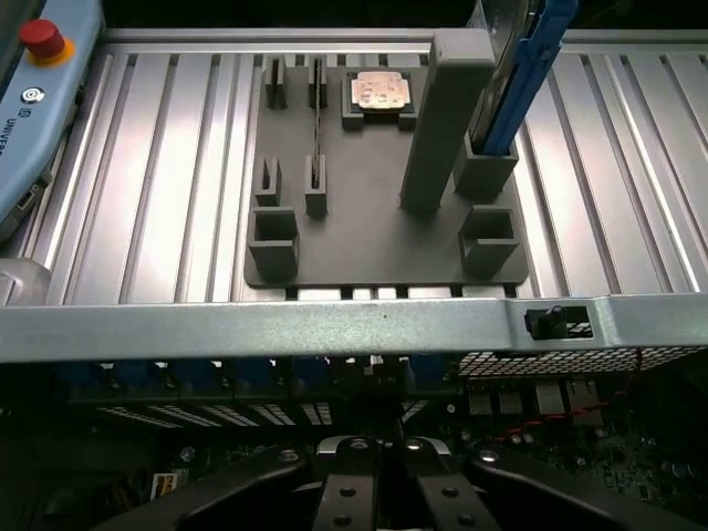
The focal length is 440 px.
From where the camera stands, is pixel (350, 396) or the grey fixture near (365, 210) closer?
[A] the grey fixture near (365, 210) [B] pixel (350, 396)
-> [B] pixel (350, 396)
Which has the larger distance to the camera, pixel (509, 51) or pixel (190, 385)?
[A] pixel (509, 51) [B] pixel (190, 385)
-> [A] pixel (509, 51)
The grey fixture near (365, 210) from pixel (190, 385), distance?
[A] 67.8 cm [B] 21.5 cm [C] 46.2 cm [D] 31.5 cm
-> [B] 21.5 cm
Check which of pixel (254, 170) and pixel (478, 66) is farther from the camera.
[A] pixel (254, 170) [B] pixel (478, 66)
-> [A] pixel (254, 170)
